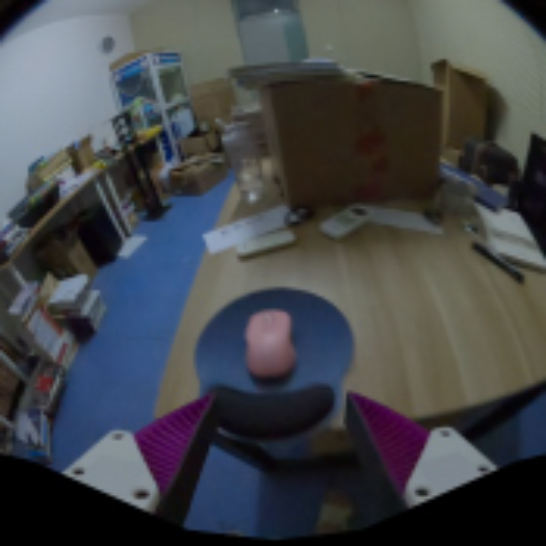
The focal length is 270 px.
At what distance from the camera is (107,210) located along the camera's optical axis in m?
2.022

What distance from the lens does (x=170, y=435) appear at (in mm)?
101

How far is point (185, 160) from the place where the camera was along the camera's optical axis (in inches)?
119.46

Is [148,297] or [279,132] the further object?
[148,297]

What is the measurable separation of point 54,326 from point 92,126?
7.917ft

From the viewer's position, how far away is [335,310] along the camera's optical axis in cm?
40.8

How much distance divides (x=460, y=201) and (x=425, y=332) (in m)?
0.415

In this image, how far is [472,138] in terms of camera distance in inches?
55.67

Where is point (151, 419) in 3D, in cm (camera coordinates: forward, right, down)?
(97.9, -53.6, 62.9)

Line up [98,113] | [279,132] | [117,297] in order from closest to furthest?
[279,132] → [117,297] → [98,113]

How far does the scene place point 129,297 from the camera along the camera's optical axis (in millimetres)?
1630

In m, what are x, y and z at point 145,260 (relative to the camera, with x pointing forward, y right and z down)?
(1.947, -0.985, -0.110)

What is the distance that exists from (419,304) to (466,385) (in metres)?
0.156

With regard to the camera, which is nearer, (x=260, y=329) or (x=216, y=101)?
(x=260, y=329)

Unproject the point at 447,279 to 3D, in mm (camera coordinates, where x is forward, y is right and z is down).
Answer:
(420, 315, 6)

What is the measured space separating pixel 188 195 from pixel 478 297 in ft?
9.421

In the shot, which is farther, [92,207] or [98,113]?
[98,113]

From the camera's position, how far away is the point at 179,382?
35.9cm

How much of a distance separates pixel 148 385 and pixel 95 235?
1419 millimetres

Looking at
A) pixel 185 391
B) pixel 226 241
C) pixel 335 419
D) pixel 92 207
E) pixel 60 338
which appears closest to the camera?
pixel 335 419

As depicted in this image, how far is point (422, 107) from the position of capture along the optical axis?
472mm

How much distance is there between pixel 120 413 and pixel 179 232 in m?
1.522

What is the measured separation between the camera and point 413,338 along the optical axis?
1.149 feet
